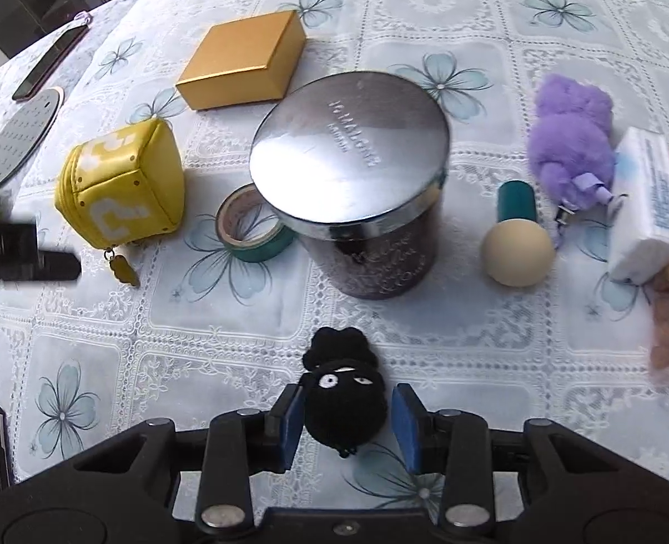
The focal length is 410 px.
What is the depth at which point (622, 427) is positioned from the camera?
6.67 inches

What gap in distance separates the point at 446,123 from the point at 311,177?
0.057m

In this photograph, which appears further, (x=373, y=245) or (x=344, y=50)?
(x=344, y=50)

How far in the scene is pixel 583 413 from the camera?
0.178 meters

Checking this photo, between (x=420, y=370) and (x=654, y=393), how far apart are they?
137 mm

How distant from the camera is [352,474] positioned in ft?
0.639

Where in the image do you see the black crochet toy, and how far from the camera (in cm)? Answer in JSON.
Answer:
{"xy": [345, 405], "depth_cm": 17.6}

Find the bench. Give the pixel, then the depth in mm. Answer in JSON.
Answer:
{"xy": [454, 8], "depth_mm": 322}

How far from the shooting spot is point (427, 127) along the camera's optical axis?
151 mm

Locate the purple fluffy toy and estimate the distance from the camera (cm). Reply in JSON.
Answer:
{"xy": [574, 144], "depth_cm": 19.7}

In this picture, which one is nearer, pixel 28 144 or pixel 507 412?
pixel 507 412

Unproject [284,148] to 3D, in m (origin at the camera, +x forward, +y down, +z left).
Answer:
(0.162, -0.050, 0.020)

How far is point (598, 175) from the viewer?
0.633 ft

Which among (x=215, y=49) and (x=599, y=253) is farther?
(x=215, y=49)

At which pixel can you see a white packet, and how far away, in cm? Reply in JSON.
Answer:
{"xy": [646, 208], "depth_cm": 16.2}

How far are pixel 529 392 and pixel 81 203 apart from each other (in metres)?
0.284

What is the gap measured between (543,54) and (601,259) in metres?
0.187

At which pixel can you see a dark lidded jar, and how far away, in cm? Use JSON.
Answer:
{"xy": [357, 185], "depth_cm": 14.7}

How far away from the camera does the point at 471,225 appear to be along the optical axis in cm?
23.3

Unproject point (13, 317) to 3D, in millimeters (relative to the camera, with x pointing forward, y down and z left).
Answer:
(297, 36, 297)

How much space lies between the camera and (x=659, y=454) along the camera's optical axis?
0.157 meters

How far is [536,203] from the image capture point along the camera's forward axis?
0.754 feet
